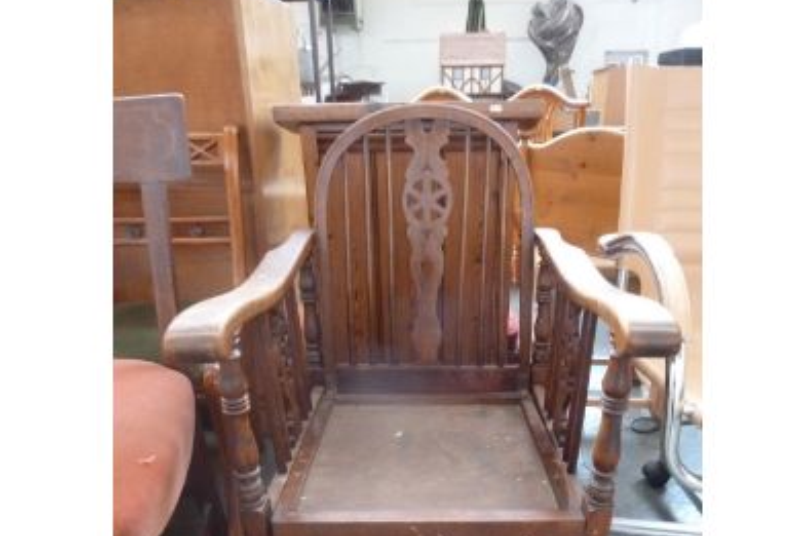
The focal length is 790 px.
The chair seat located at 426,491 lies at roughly 48.2 inches from the camera.
